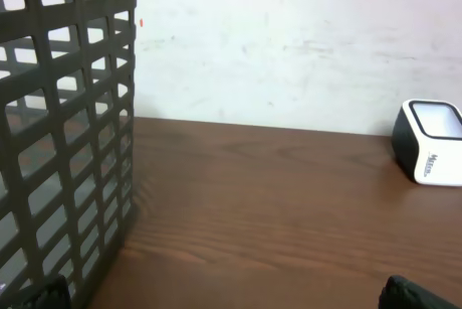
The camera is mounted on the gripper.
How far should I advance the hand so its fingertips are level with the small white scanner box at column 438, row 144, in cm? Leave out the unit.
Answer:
33.3
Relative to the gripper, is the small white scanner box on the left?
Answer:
No.
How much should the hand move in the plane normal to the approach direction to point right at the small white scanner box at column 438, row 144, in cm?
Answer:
right 28.3, then down 7.7
